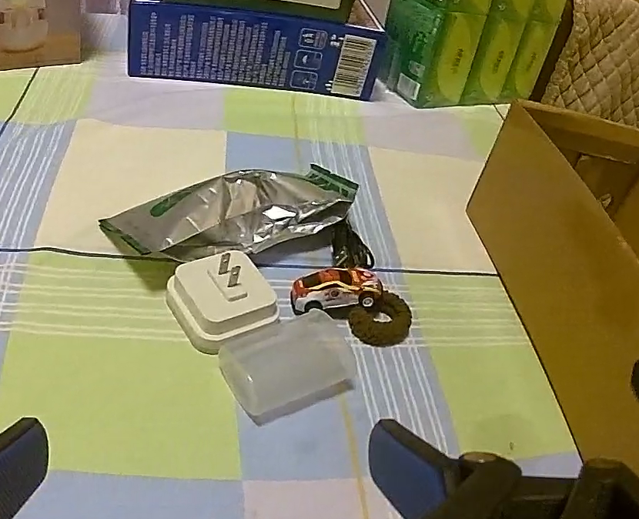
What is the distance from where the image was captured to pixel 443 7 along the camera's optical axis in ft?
1.964

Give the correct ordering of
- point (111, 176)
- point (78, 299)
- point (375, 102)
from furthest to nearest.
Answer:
point (375, 102)
point (111, 176)
point (78, 299)

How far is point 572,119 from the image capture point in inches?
19.33

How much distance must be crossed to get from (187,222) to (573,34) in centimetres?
68.8

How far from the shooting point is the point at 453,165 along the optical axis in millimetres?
613

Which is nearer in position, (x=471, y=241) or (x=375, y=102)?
(x=471, y=241)

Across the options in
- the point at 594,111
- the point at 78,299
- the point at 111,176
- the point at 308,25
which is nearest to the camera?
the point at 78,299

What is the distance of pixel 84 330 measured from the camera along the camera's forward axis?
13.81 inches

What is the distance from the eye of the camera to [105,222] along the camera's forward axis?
41.5cm

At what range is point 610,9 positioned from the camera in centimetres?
77.4

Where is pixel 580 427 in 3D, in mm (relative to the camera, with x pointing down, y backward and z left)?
(118, -382, -197)

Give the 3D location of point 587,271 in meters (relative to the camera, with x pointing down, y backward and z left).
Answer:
(0.006, -0.384, -0.194)

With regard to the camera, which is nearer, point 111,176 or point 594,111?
point 111,176

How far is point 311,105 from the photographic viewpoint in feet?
2.038

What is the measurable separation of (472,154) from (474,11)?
0.172 m

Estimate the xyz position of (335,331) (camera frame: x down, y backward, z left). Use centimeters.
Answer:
(4.8, -39.0, -1.1)

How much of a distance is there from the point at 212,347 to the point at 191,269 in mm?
55

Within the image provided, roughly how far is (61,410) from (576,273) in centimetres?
36.2

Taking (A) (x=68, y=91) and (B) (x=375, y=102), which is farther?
(B) (x=375, y=102)

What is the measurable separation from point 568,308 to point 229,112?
1.226 ft

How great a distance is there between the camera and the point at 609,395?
356mm

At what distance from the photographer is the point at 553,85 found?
82.8 centimetres

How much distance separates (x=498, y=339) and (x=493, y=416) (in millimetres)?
75
